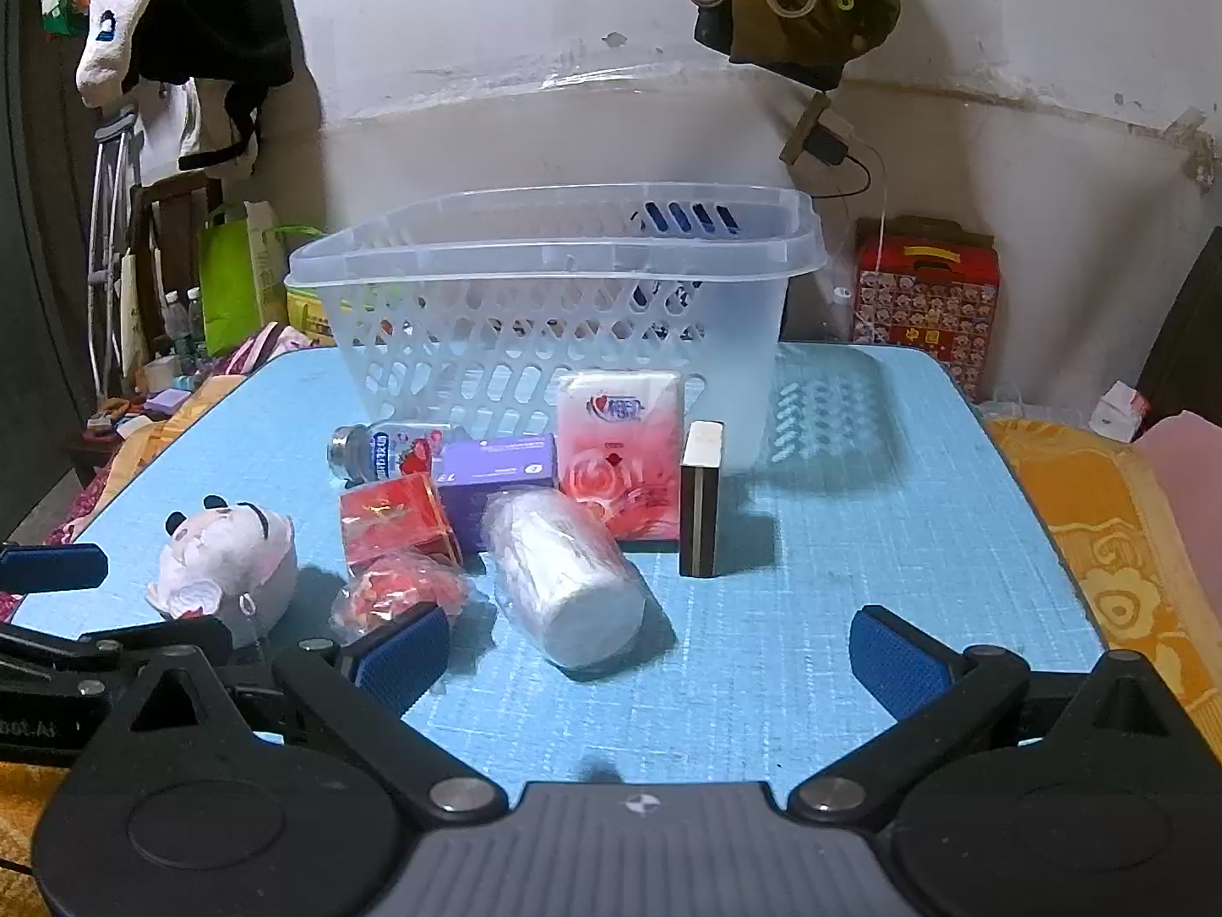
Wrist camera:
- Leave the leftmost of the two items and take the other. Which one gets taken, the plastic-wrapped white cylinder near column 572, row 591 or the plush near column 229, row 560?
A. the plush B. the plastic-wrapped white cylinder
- B. the plastic-wrapped white cylinder
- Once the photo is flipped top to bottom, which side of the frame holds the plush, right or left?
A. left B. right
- A. left
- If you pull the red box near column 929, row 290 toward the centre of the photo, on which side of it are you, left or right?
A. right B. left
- B. left
